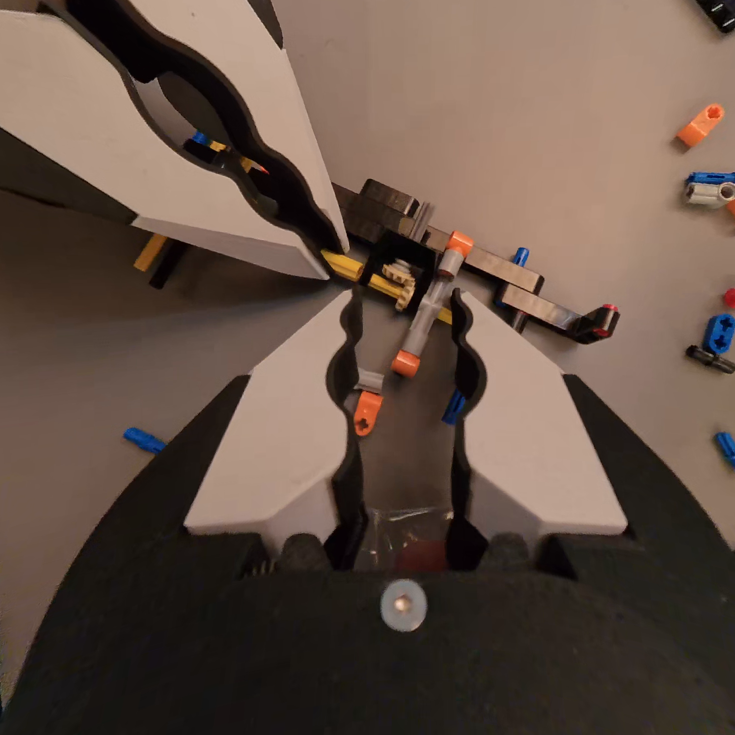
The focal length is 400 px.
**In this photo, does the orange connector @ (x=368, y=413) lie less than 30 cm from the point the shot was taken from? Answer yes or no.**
yes

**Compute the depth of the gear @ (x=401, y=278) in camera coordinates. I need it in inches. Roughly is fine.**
6 in

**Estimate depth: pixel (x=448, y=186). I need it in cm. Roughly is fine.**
15 cm

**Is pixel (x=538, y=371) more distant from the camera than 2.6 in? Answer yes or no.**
yes

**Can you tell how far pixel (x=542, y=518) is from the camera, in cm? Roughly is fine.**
6 cm

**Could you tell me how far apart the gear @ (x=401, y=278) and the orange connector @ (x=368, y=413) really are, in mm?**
51 mm

